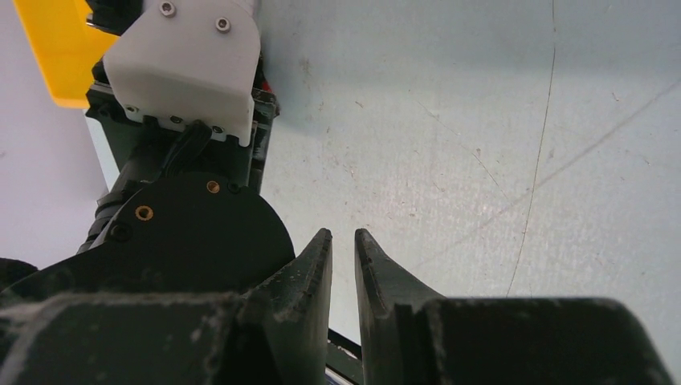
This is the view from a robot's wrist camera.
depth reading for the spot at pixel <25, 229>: 61.0 centimetres
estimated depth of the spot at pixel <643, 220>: 17.4 centimetres
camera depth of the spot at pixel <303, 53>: 26.2 centimetres
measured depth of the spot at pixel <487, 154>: 20.9 centimetres
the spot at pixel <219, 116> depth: 15.6 centimetres
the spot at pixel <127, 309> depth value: 3.4 centimetres
